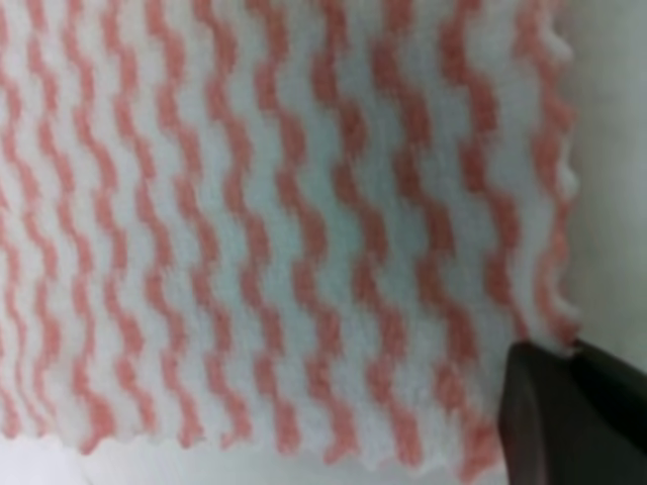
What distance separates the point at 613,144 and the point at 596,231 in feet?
0.056

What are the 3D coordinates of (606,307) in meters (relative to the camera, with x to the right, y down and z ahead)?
(0.059, 0.009, 0.125)

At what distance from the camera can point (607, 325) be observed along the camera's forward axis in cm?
12.6

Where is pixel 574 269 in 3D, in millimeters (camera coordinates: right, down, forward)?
(54, 2, 127)

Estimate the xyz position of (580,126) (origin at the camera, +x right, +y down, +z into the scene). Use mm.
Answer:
(53, -26, 122)

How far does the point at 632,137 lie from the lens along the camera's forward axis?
0.384 ft

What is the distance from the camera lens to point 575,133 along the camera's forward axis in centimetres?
12.2

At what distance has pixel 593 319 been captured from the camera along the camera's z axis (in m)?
0.127

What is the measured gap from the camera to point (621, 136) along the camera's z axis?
118mm

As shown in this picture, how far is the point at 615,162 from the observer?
119 millimetres

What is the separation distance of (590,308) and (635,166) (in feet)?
0.097

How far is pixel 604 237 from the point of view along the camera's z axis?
0.123 meters

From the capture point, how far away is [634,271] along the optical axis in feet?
0.400

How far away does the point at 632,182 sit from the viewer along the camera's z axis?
11.9 cm
